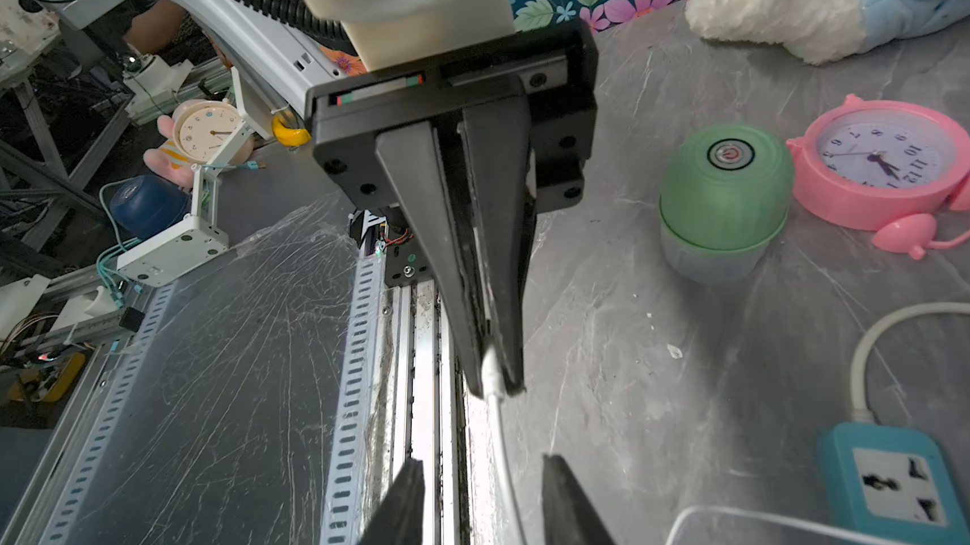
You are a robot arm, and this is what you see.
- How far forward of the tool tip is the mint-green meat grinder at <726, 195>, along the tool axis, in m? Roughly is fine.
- Around 0.19 m
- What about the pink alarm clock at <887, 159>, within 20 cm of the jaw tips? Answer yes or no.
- No
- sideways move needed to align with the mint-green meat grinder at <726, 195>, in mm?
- Right: 174 mm
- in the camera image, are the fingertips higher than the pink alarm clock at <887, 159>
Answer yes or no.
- No
